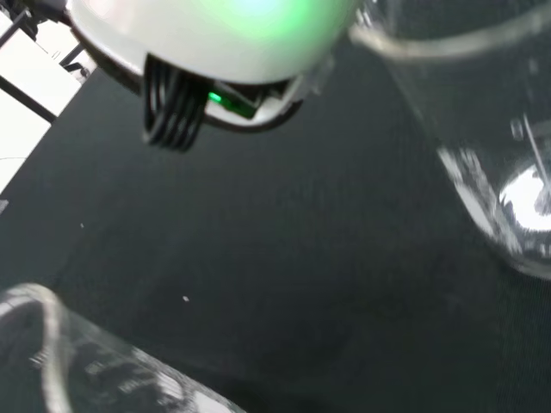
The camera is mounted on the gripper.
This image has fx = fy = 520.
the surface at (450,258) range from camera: 198 mm
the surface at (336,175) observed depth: 263 mm
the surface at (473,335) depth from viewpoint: 177 mm
